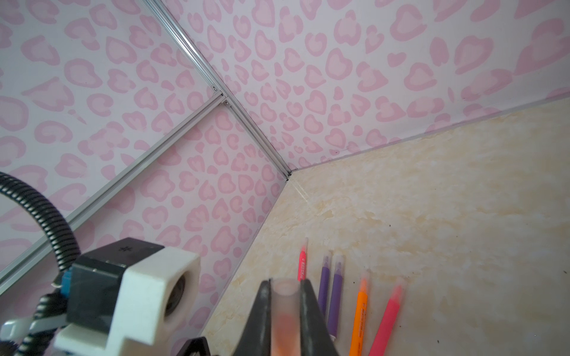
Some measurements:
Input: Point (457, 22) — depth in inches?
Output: 14.7
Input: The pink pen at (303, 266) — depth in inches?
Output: 17.6
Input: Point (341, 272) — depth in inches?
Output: 15.1
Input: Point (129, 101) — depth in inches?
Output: 22.5
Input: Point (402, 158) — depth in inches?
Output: 19.4
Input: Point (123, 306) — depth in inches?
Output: 3.3
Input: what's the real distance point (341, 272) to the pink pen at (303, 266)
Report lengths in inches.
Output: 3.7
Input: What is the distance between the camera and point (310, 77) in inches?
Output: 22.8
